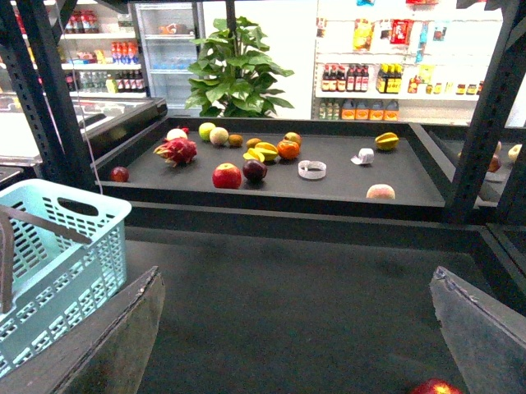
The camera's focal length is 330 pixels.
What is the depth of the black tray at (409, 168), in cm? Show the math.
Real span ~ 116.4 cm
Edge pixels: (110, 152), (444, 173)
Apparent span = sqrt((444 - 110)**2 + (173 - 152)**2) = 335 px
Depth = focal length * real span / apparent span = 330 * 116.4 / 335 = 114.7 cm
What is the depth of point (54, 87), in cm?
81.5
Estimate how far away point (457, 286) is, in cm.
8.6
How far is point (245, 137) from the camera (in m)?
1.532
